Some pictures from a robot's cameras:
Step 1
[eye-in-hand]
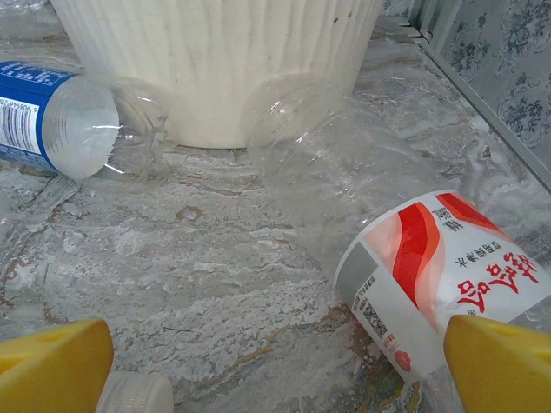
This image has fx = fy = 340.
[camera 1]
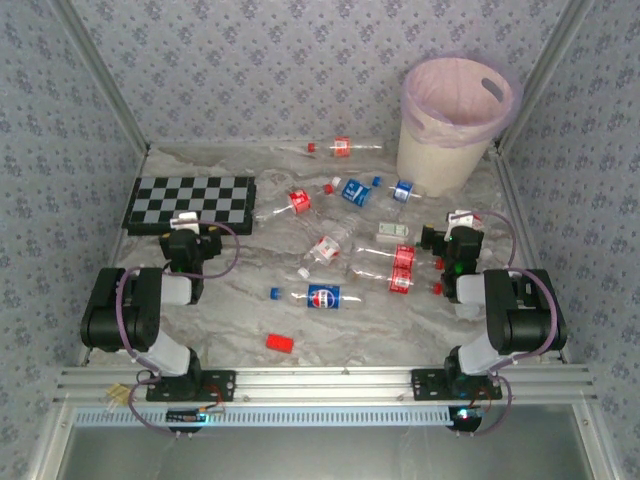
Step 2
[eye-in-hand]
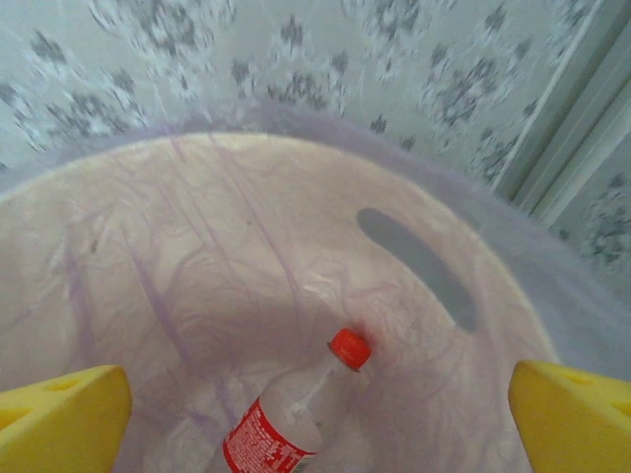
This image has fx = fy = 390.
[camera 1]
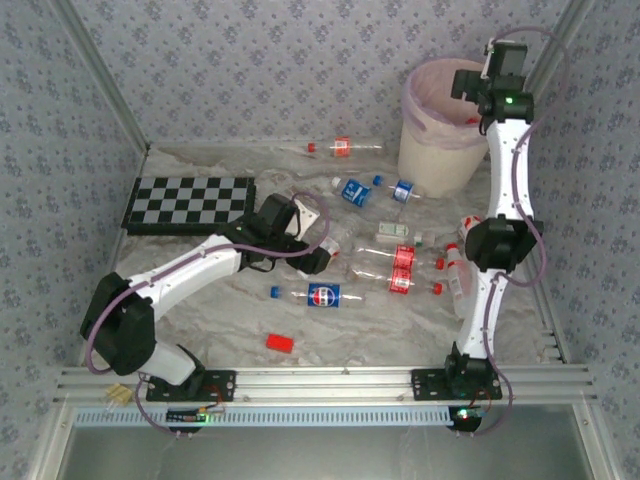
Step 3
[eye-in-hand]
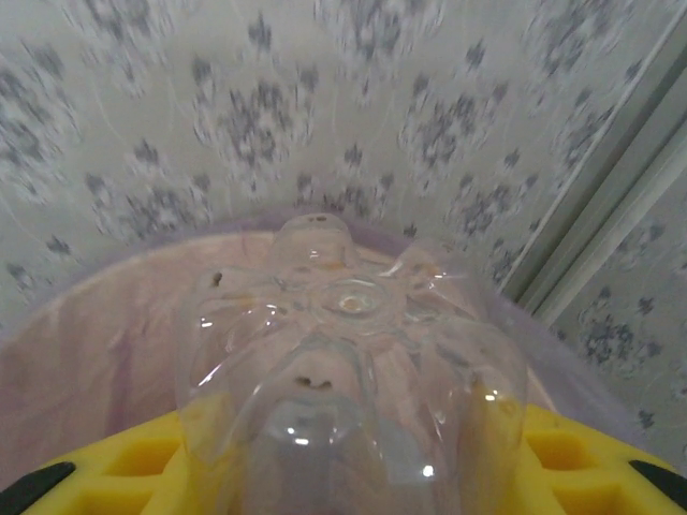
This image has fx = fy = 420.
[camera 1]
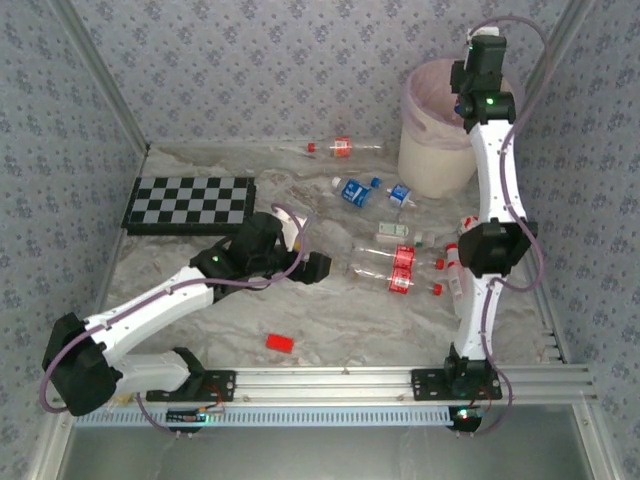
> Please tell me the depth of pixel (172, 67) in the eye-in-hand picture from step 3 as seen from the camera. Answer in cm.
I'd say 19.5 cm.
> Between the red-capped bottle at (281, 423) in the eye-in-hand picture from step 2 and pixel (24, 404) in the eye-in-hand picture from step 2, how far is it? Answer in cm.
I get 22.2 cm.
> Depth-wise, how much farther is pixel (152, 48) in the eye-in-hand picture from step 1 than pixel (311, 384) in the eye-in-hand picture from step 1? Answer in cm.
Roughly 2.6 cm farther from the camera.
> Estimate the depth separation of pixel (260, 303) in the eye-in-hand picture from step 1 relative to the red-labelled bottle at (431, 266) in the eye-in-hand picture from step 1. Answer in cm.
My estimate is 5.5 cm.
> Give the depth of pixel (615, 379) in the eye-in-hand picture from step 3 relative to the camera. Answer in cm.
Maybe 33.6 cm.
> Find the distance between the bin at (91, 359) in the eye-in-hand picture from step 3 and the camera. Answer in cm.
I'd estimate 20.7 cm.
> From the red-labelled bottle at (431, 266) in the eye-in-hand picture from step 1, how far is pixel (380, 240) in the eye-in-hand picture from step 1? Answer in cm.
~1.9 cm
